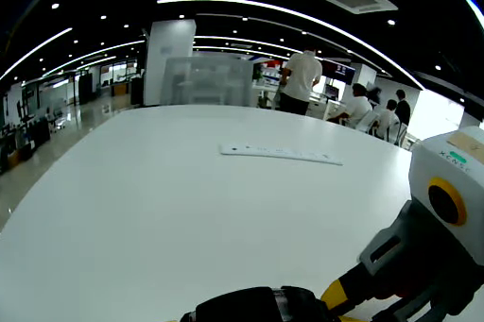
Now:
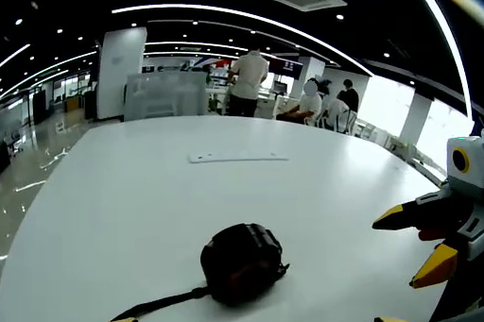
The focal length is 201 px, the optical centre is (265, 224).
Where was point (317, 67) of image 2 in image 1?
[368, 75]
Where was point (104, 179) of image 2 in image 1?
[112, 164]
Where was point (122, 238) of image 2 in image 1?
[104, 244]
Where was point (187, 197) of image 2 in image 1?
[203, 199]
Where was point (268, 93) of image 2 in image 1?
[320, 96]
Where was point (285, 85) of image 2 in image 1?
[336, 89]
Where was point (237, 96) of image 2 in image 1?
[288, 96]
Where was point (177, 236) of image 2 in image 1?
[172, 256]
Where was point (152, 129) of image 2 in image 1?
[187, 115]
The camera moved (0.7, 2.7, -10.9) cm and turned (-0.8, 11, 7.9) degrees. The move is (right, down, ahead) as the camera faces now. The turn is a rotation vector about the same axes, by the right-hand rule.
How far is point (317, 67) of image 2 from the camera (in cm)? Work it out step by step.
Same point in image 1: (368, 75)
Lens distortion: too large to triangulate
Depth ≈ 492.7 cm
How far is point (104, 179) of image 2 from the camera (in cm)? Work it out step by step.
Same point in image 1: (112, 164)
Lens distortion: too large to triangulate
Depth ≈ 33.6 cm
